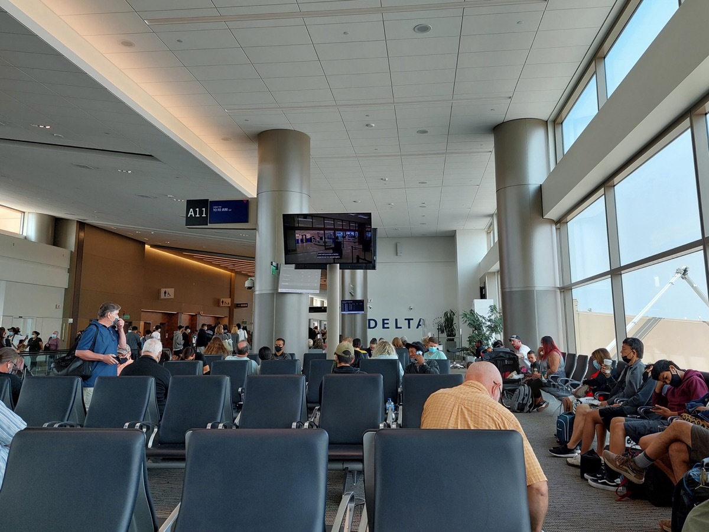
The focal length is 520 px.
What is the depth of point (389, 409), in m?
4.566
